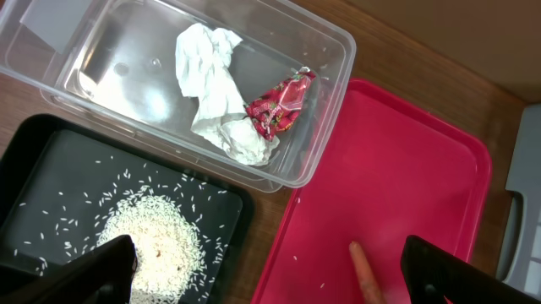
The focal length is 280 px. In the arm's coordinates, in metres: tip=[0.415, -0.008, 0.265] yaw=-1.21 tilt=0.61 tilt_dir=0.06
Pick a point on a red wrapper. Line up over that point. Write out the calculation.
Red wrapper: at (273, 111)
Spot straight below the gripper: (227, 203)
Gap right in the image ~ 0.054 m
Gap up in the image ~ 0.120 m
Image right, in the arm's axes = (cos(yaw), sin(yaw)) = (cos(-1.21), sin(-1.21)) = (0.353, -0.936)
Image up, in the arm's axes = (-sin(yaw), cos(yaw)) = (0.936, 0.353)
Move = gap right * image right + gap up * image up = 0.054 * (0.353, -0.936) + 0.120 * (0.936, 0.353) = (0.131, -0.008) m
New position = tip + move = (0.415, -0.008) + (0.131, -0.008) = (0.546, -0.016) m
Distance to move = sqrt(0.131**2 + (-0.008)**2) = 0.131 m
Lined up to begin with (within 0.02 m)? 0.131 >= 0.02, so no
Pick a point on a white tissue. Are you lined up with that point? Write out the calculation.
White tissue: at (205, 46)
Spot straight below the gripper: (227, 203)
Gap right in the image ~ -0.034 m
Gap up in the image ~ 0.192 m
Image right, in the arm's axes = (cos(yaw), sin(yaw)) = (cos(-1.21), sin(-1.21)) = (0.353, -0.936)
Image up, in the arm's axes = (-sin(yaw), cos(yaw)) = (0.936, 0.353)
Move = gap right * image right + gap up * image up = -0.034 * (0.353, -0.936) + 0.192 * (0.936, 0.353) = (0.168, 0.100) m
New position = tip + move = (0.415, -0.008) + (0.168, 0.100) = (0.583, 0.092) m
Distance to move = sqrt(0.168**2 + 0.100**2) = 0.196 m
Lined up (within 0.02 m)? 0.196 >= 0.02, so no
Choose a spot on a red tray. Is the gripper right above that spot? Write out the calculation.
Red tray: at (397, 186)
Spot straight below the gripper: (227, 203)
Gap right in the image ~ 0.256 m
Gap up in the image ~ 0.026 m
Image right, in the arm's axes = (cos(yaw), sin(yaw)) = (cos(-1.21), sin(-1.21)) = (0.353, -0.936)
Image up, in the arm's axes = (-sin(yaw), cos(yaw)) = (0.936, 0.353)
Move = gap right * image right + gap up * image up = 0.256 * (0.353, -0.936) + 0.026 * (0.936, 0.353) = (0.115, -0.230) m
New position = tip + move = (0.415, -0.008) + (0.115, -0.230) = (0.530, -0.238) m
Distance to move = sqrt(0.115**2 + (-0.230)**2) = 0.257 m
Lined up (within 0.02 m)? 0.257 >= 0.02, so no
